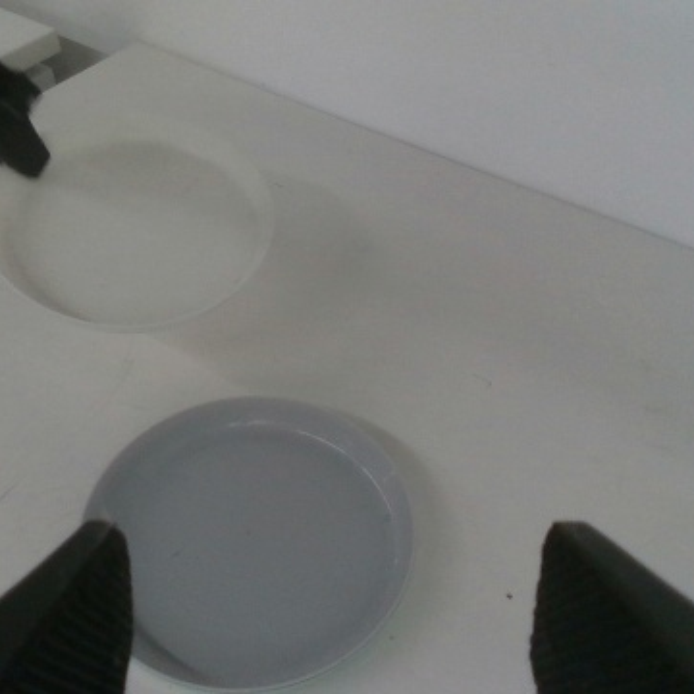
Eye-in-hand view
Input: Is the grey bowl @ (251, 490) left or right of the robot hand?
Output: Left
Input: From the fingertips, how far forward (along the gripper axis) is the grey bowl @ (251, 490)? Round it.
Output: 0.35 meters
